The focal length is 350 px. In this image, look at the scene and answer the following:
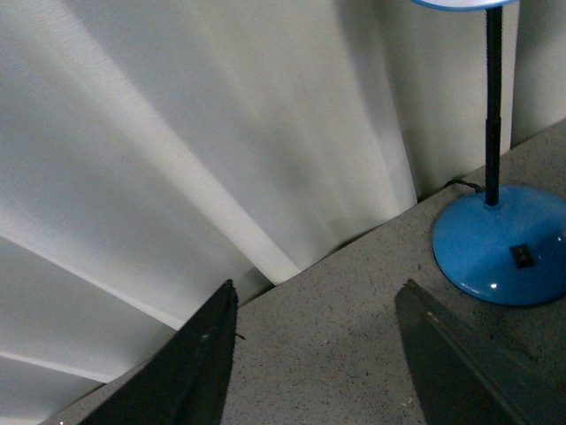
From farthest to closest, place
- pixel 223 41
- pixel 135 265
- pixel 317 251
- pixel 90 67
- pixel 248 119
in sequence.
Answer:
pixel 317 251, pixel 135 265, pixel 248 119, pixel 223 41, pixel 90 67

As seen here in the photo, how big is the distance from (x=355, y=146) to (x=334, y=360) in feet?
0.74

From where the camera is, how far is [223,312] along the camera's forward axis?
0.08 m

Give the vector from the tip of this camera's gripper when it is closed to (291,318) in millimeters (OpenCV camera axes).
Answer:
(2, 99, 324)

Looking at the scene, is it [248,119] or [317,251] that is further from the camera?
[317,251]

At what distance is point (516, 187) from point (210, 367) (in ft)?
1.37

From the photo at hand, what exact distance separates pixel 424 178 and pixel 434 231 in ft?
0.28

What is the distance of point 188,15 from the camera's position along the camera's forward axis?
243 millimetres

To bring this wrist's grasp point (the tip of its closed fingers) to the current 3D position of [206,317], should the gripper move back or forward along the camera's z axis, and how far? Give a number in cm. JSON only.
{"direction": "back", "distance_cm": 2.2}

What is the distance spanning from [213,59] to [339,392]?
1.071 ft

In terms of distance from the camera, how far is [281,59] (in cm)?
28.7

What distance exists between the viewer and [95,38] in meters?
0.21

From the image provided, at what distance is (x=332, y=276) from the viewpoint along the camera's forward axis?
17.19 inches

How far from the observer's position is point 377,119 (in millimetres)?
335

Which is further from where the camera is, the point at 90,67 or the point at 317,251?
the point at 317,251

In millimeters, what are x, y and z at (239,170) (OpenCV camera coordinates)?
(-40, -44, 327)

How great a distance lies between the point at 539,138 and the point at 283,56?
1.144ft

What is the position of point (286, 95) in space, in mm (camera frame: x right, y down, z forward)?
(3, -109, 312)

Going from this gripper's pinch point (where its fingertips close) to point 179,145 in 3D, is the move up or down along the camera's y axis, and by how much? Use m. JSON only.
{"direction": "up", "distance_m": 0.079}

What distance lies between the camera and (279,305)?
17.53 inches

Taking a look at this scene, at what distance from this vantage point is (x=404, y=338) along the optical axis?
0.10 meters

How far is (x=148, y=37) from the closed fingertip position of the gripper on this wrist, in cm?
21.5

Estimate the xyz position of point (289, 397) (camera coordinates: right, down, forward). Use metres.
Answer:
(0.007, 0.188, 0.369)

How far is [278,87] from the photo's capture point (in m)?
0.30

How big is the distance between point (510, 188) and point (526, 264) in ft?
0.32

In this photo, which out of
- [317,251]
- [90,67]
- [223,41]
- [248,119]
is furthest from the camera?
[317,251]

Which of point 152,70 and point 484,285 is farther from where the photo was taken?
point 484,285
